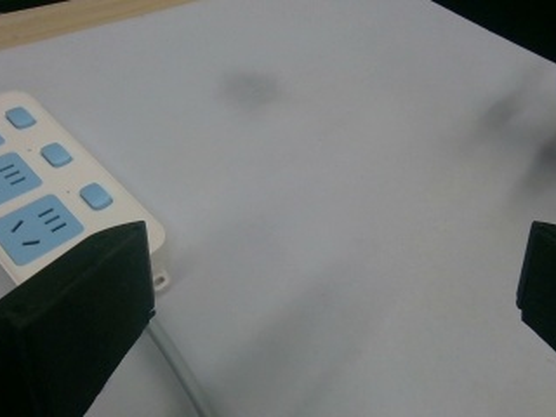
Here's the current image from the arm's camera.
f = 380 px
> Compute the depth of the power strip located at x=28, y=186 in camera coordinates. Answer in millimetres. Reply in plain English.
Looking through the camera, the power strip located at x=28, y=186 is about 219 mm away.
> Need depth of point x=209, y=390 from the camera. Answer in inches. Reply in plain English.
In this image, the depth of point x=209, y=390 is roughly 7.7 in.
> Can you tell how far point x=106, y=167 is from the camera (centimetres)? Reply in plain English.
Point x=106, y=167 has a depth from the camera of 27.5 cm.
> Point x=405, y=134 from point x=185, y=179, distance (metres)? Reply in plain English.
distance from point x=405, y=134 to point x=185, y=179 is roughly 0.206 m
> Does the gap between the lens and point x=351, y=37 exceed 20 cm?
yep
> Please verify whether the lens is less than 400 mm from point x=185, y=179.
yep
